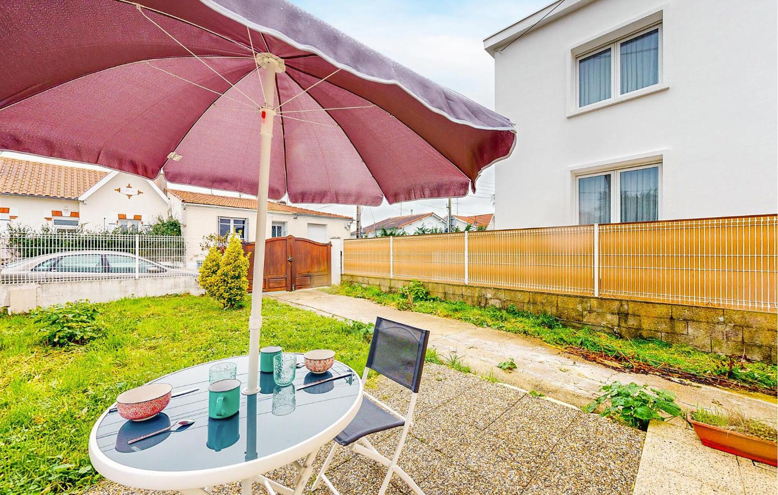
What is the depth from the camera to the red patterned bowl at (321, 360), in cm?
193.6
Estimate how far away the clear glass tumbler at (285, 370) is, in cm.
180.0
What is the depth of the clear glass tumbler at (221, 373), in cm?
172.9
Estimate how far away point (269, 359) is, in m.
1.957
